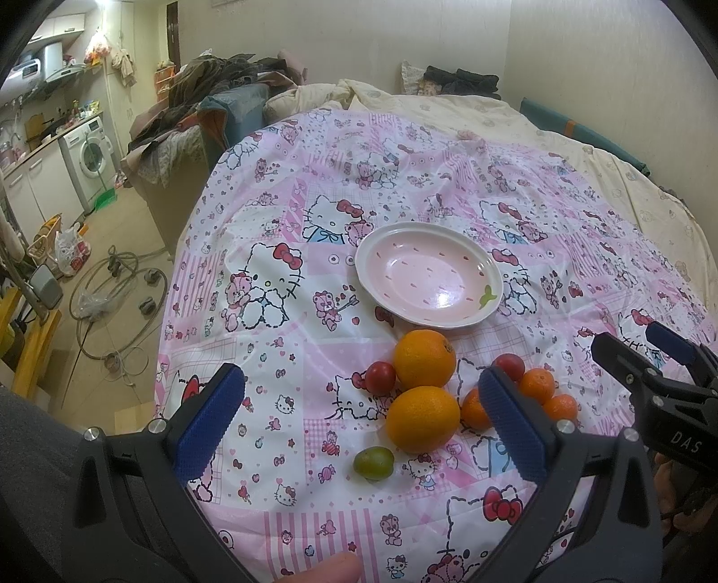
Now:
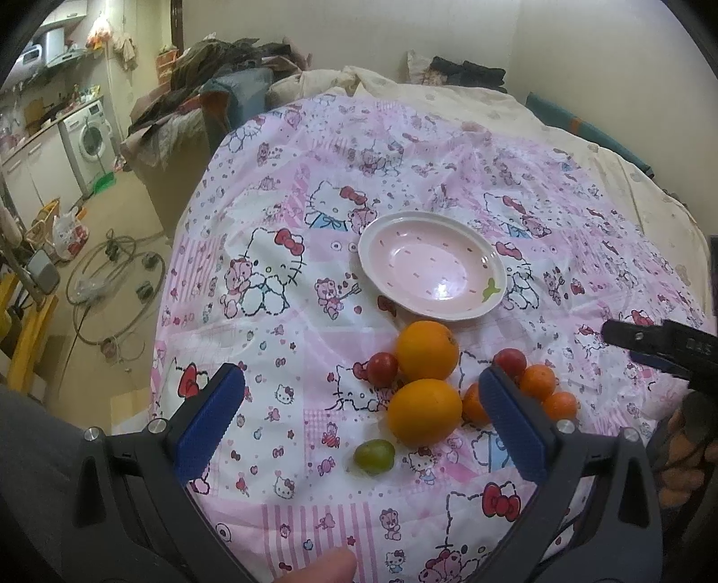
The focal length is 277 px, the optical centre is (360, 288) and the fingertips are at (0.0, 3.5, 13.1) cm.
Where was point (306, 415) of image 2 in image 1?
[306, 424]
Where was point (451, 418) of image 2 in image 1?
[450, 424]
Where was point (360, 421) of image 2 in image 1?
[359, 430]
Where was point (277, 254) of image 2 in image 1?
[275, 268]
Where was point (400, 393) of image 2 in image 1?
[398, 400]
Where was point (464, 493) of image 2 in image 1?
[465, 498]
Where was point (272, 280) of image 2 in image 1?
[271, 293]
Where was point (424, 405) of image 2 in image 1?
[423, 412]
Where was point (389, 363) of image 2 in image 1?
[387, 372]
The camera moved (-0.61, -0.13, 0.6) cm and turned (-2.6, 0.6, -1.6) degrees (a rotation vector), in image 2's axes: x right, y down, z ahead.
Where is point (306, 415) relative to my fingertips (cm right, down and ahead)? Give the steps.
In image 1: (306, 424)
Lens distortion: too large to triangulate
Estimated depth ≈ 21.2 cm
Right of the camera ≈ -4.6 cm
Down from the camera ≈ 10.7 cm
From the fingertips = (right, down, depth) - fingertips = (-4.6, 10.7, 21.2) - (0.0, 3.5, 13.1) = (-4.6, 7.2, 8.1) cm
Would the fingertips close on that exact spot? no
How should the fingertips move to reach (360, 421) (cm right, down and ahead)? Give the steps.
In image 1: (359, 430)
Lens distortion: small
Corrected for the turn = (359, 430) rotated by (2.6, -0.6, 1.6) degrees = (352, 414)
Shift in x = 352 - 360 = -8 px, too small to triangulate
Estimated depth ≈ 21.8 cm
Right of the camera ≈ 0.0 cm
Down from the camera ≈ 11.5 cm
From the fingertips = (right, down, depth) - fingertips = (0.0, 11.5, 21.8) - (0.0, 3.5, 13.1) = (0.0, 8.0, 8.7) cm
Would the fingertips close on that exact spot? no
